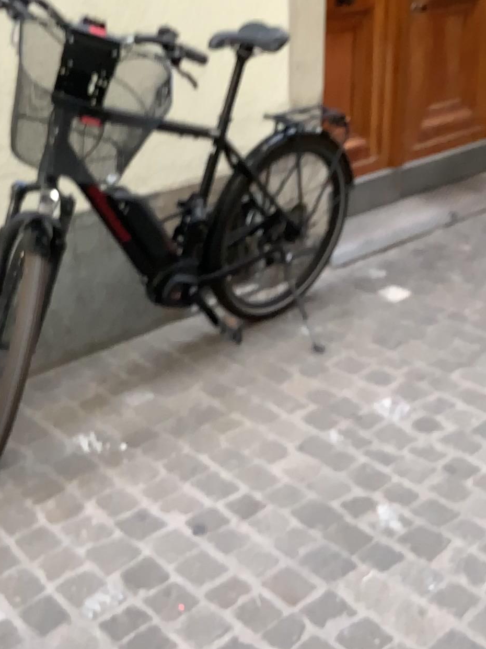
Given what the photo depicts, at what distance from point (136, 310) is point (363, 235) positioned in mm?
1358

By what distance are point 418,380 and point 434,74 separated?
219 centimetres

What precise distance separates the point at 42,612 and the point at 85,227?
4.20 feet

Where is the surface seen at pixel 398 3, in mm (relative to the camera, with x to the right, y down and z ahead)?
(698, -1437, 3860)

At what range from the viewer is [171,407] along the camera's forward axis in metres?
2.56

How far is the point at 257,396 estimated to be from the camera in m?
2.62

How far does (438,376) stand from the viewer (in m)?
2.72

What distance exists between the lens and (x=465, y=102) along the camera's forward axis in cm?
449

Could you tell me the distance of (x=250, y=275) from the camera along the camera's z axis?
301 centimetres

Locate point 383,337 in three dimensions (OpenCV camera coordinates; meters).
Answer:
(0.49, 0.05, 2.98)

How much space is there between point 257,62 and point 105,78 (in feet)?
3.91

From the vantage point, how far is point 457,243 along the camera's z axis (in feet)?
12.6

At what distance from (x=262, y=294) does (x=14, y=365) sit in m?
1.37

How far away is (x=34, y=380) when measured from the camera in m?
2.67

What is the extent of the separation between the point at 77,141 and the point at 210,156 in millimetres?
677

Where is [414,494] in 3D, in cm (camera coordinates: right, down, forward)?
(43, 43, 217)

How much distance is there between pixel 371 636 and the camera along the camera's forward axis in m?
1.74

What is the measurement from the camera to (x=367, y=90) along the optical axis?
156 inches
